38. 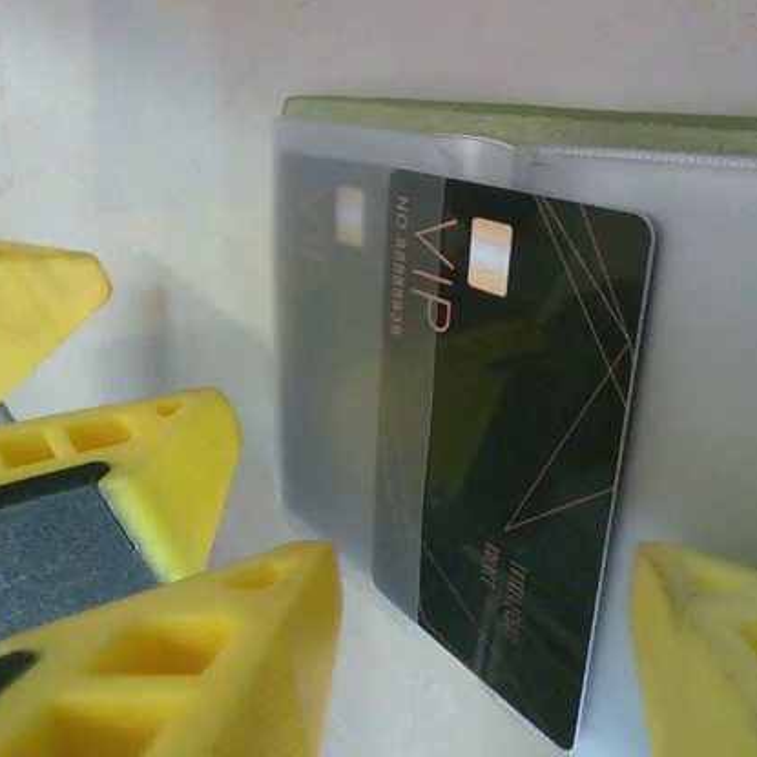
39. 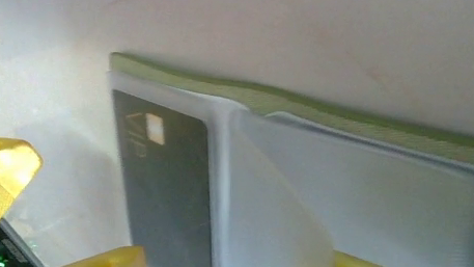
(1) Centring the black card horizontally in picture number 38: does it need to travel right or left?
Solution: left
